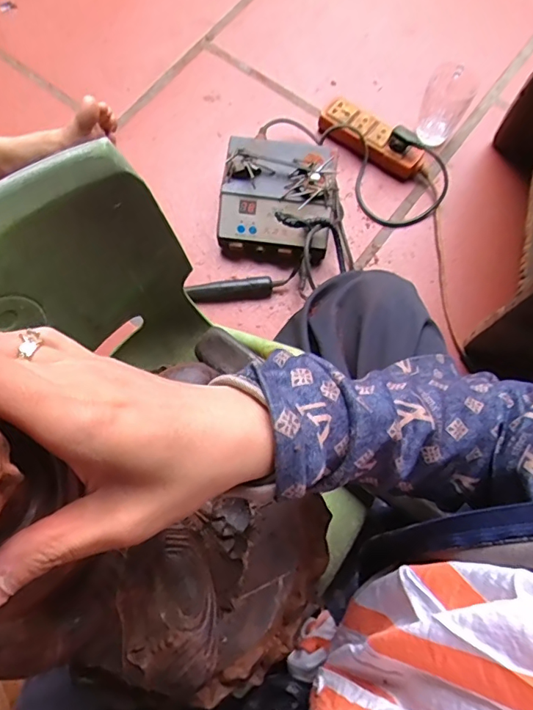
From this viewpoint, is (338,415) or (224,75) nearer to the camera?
(338,415)

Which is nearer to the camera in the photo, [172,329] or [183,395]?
[183,395]

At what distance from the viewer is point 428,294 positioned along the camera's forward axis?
803 millimetres

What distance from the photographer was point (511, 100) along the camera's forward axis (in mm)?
770

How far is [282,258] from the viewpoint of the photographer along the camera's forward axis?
0.78 m

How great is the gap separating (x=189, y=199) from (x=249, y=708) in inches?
27.90

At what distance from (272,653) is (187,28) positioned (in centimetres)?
100.3

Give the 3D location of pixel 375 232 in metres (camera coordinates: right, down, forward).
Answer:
(0.179, -0.201, 0.806)

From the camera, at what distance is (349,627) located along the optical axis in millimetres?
340

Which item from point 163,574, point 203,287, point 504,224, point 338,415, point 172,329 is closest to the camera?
point 338,415

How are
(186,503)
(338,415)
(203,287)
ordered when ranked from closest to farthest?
(186,503)
(338,415)
(203,287)

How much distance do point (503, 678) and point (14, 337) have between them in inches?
9.51

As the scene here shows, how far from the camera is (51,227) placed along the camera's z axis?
314 mm

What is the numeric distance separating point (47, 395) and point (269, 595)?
231mm

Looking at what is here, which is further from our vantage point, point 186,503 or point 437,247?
point 437,247

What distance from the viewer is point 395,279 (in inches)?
22.01

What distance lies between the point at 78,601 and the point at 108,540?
0.305ft

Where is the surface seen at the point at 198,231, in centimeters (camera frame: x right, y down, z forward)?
(-11.3, -20.5, 81.5)

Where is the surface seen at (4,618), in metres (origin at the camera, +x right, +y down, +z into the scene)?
(-0.103, 0.104, 0.194)

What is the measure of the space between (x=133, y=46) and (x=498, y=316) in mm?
798

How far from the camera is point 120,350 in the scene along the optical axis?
48.0cm

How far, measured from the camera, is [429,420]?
274mm

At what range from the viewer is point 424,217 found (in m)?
0.81
